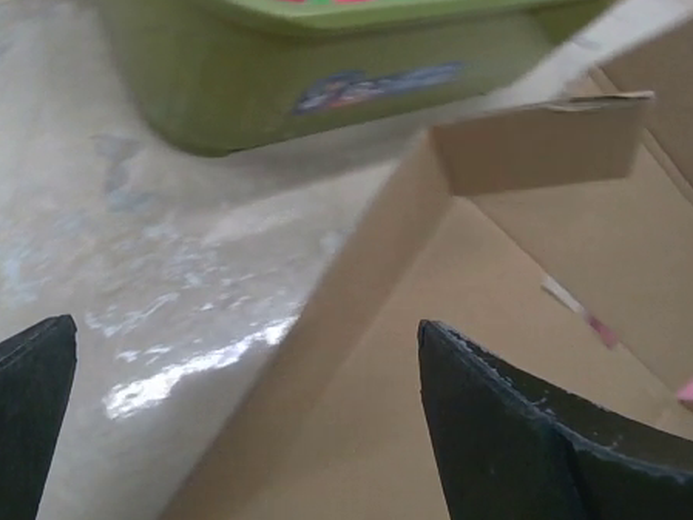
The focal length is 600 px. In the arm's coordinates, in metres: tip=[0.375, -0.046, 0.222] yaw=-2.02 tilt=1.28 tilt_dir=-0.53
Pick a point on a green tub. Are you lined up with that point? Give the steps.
Green tub: at (230, 68)
Where the gripper would land if it went straight down: (158, 429)
Error right in the picture ≈ 0.012 m
Error up in the picture ≈ 0.162 m
Picture right, in the arm's axes = (cos(yaw), sin(yaw)) = (cos(-2.02), sin(-2.02)) = (-0.434, -0.901)
Picture up, in the arm's axes = (-sin(yaw), cos(yaw)) = (0.901, -0.434)
Move = error right × picture right + error up × picture up = 0.012 × (-0.434, -0.901) + 0.162 × (0.901, -0.434) = (0.141, -0.081) m
New position = tip + move = (0.375, -0.046) + (0.141, -0.081) = (0.516, -0.127) m
Length of the move = √(0.141² + (-0.081)²) = 0.163 m
Lined up (within 0.02 m)? 0.163 ≥ 0.02, so no
